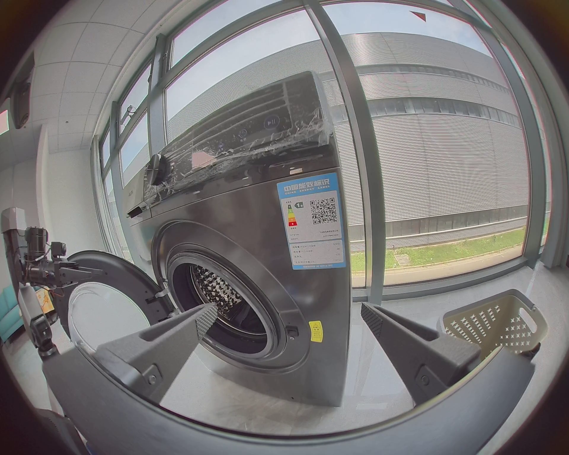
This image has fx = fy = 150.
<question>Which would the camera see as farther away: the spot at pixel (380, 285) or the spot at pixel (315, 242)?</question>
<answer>spot at pixel (380, 285)</answer>
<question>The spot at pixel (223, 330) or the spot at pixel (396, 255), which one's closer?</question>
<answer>spot at pixel (223, 330)</answer>
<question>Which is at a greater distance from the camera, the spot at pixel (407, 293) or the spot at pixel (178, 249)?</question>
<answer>spot at pixel (407, 293)</answer>
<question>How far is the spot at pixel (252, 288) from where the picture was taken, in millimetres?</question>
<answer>244</answer>
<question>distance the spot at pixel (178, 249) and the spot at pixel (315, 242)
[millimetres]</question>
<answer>286</answer>
